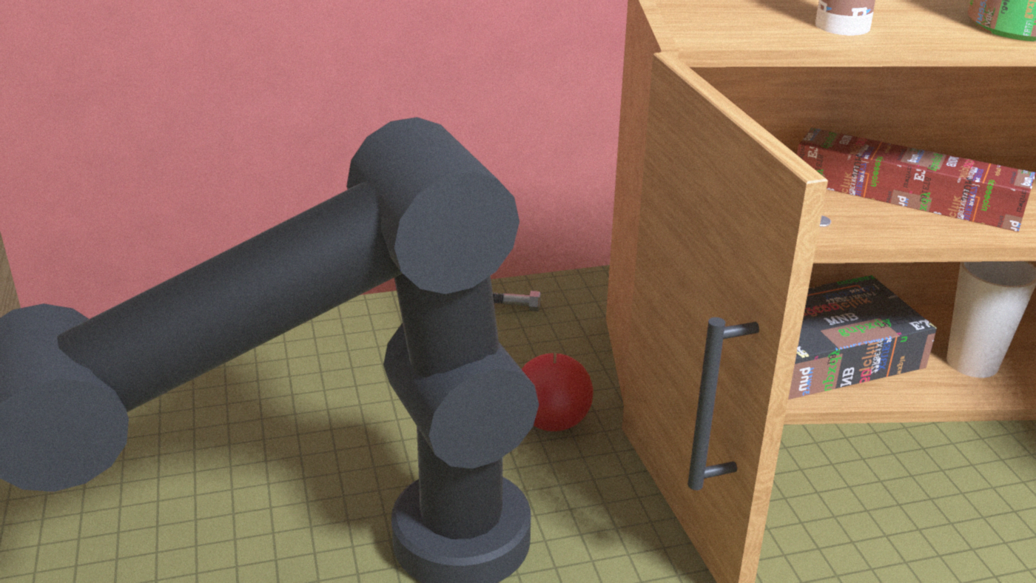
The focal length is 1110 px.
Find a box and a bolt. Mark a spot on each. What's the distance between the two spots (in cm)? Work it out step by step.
Box: at (919, 178), depth ≈ 97.7 cm
Bolt: at (519, 300), depth ≈ 117.9 cm
Gap in the image plane ≈ 36.9 cm
Depth gap = 117.9 - 97.7 = 20.2 cm
Distance = √(gap in the image plane² + depth gap²) = √(36.9² + 20.2²) = 42.1 cm
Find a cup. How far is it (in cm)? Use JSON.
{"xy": [987, 314], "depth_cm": 102.7}
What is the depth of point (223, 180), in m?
1.48
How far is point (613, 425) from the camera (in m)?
1.02
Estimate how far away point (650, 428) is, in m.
0.94
